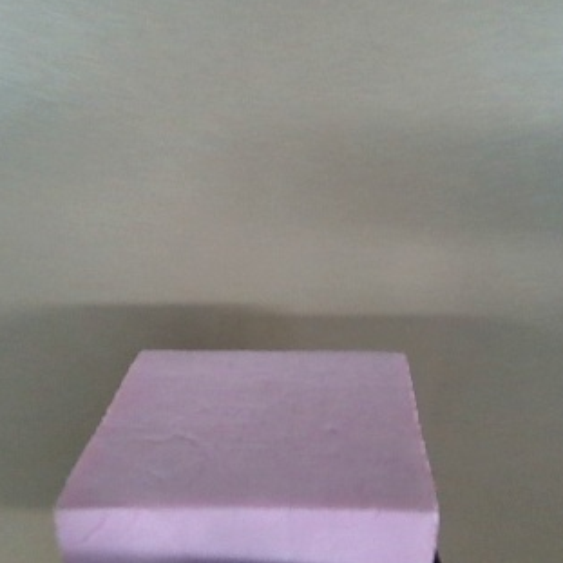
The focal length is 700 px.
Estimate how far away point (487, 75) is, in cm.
20.5
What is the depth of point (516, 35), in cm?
20.2
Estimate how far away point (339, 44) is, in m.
0.200
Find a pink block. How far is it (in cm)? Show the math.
Location: (247, 513)
Opposite edges: (60, 544), (435, 544)
Size in the image = 435 − 60 = 375 px
Physical size ≈ 6.2 cm
Distance from the camera = focal length × physical size / size in the image = 700 × 6.2 / 375 = 11.6 cm
